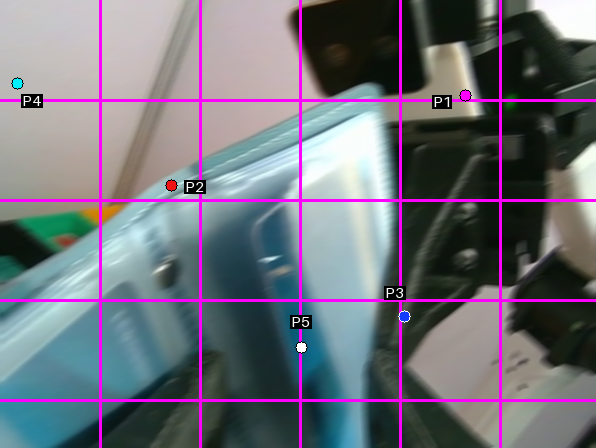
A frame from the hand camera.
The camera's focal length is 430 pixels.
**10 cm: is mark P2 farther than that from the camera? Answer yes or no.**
no

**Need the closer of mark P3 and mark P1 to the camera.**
mark P3

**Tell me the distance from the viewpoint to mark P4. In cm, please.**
62.5 cm

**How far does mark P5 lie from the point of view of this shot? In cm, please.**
10.1 cm

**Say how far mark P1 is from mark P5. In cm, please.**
12.4 cm

